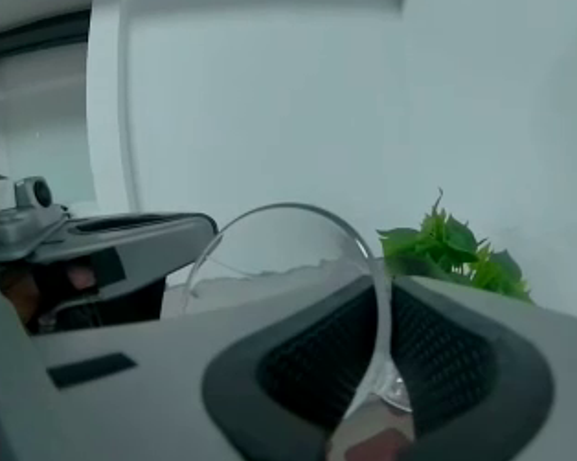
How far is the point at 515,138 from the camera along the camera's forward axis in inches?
16.04

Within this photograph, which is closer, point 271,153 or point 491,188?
point 491,188

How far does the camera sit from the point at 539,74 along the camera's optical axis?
0.964ft

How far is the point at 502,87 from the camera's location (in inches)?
15.49

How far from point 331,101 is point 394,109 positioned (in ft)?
0.714

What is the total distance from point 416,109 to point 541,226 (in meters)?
0.555

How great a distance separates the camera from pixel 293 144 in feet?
2.711

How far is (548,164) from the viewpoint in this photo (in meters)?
0.346

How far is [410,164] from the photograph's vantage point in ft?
2.824

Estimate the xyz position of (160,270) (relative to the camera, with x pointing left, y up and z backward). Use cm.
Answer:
(6.8, -2.3, -15.8)

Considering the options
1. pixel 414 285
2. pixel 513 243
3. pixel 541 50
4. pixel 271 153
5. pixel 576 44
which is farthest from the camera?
pixel 271 153

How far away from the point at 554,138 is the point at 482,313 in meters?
0.490

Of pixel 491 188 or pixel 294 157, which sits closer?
pixel 491 188

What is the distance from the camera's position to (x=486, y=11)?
1.159ft

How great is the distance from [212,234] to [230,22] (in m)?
0.813

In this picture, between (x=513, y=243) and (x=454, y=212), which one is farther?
(x=454, y=212)

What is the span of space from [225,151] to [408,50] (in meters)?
0.678

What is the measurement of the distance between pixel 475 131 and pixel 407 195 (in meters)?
0.387

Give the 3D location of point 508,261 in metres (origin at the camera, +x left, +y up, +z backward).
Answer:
(-0.338, -0.075, -0.366)

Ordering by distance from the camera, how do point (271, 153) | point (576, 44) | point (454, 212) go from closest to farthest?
1. point (576, 44)
2. point (454, 212)
3. point (271, 153)

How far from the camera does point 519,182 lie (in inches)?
17.08

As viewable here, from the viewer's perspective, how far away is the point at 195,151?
823mm

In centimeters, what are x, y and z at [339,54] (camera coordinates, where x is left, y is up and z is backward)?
(-13.2, 54.5, -74.3)
